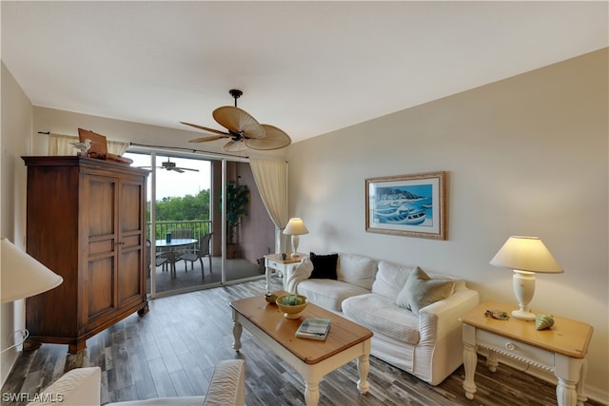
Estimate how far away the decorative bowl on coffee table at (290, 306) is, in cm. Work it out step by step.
Edge pixels: (276, 303), (307, 303)
Real size ≈ 26.5 cm
Size in the image = 307 - 276 = 31 px
Focal length ≈ 260 px
Distance = focal length * real size / size in the image = 260 * 26.5 / 31 = 222.3 cm
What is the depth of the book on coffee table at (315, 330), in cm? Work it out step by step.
Edge pixels: (296, 330), (329, 330)
Real size ≈ 25.6 cm
Size in the image = 329 - 296 = 33 px
Distance = focal length * real size / size in the image = 260 * 25.6 / 33 = 201.7 cm
